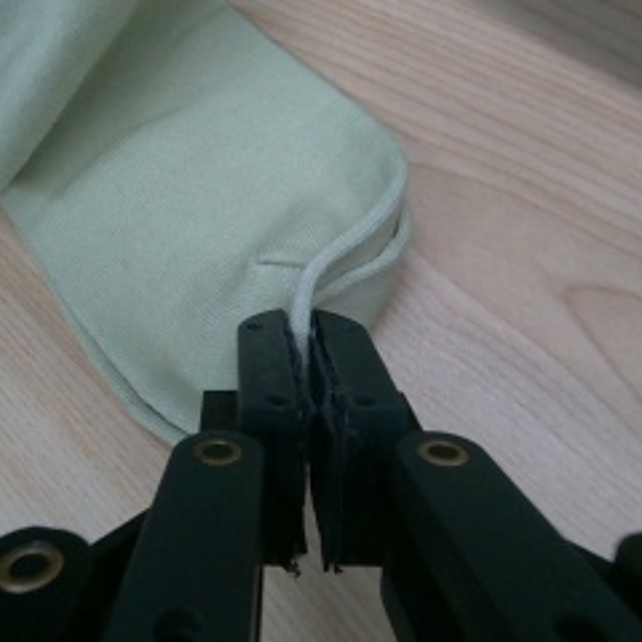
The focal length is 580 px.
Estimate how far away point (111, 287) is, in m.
0.13
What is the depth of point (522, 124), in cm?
12.6
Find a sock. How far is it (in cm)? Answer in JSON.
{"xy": [191, 228], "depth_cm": 12.5}
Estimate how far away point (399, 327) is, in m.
0.12
